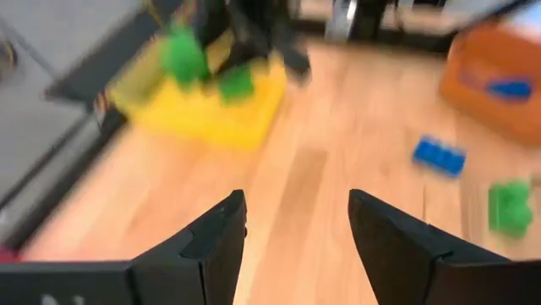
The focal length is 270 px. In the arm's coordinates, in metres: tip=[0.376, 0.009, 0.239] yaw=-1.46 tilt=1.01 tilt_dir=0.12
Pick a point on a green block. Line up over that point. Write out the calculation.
Green block: at (510, 212)
Spot straight below the gripper: below the picture
Offset right in the picture: about 0.267 m
Offset up in the picture: about 0.093 m
Picture right, in the arm's axes = (cos(yaw), sin(yaw)) = (cos(-1.46), sin(-1.46)) = (0.111, -0.994)
Picture up, in the arm's axes = (-sin(yaw), cos(yaw)) = (0.994, 0.111)
Move = offset right * picture right + offset up * picture up = 0.267 * (0.111, -0.994) + 0.093 * (0.994, 0.111) = (0.122, -0.255) m
Goal = tip + move = (0.376, 0.009) + (0.122, -0.255) = (0.498, -0.246) m
Length of the move = sqrt(0.122^2 + (-0.255)^2) = 0.283 m
Lined up already (within 0.02 m)? 0.283 >= 0.02, so no
